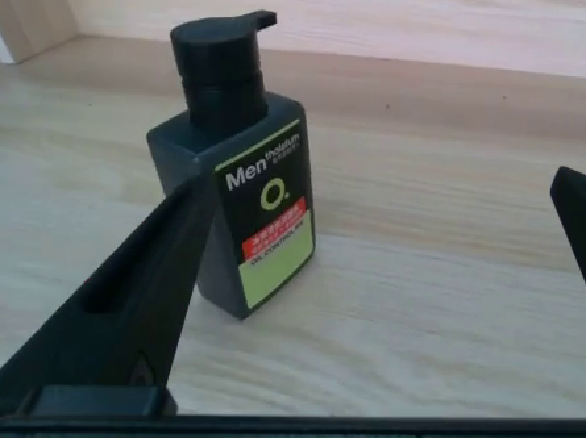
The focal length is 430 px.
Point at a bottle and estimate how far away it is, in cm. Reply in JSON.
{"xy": [236, 137], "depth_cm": 17.2}
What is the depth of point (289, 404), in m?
0.199
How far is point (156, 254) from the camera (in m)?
0.091
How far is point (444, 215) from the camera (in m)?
0.292
